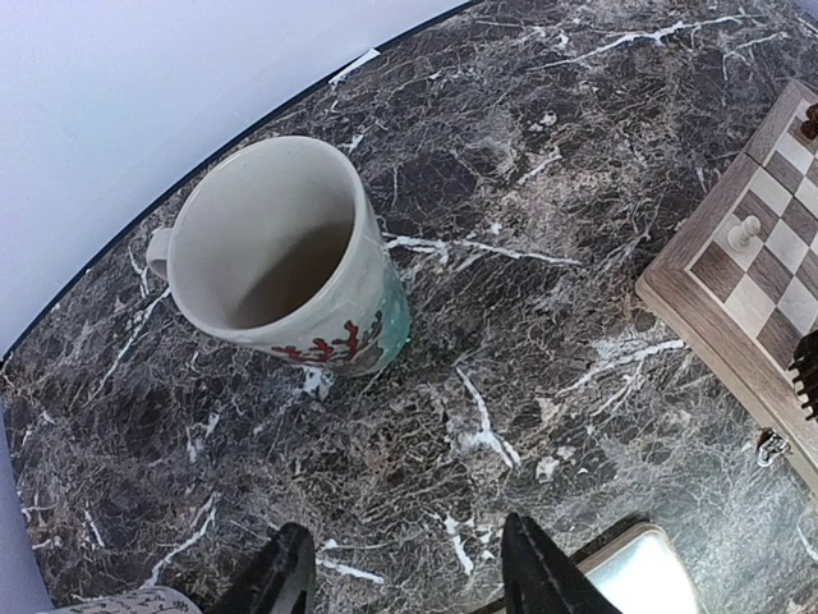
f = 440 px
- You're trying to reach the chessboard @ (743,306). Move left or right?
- right
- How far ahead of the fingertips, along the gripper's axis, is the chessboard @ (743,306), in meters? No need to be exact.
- approximately 0.13 meters
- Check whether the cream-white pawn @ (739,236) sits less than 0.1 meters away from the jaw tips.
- no
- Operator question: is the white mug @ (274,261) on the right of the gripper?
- no
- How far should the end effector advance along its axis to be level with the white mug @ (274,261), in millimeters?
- approximately 172 millimeters
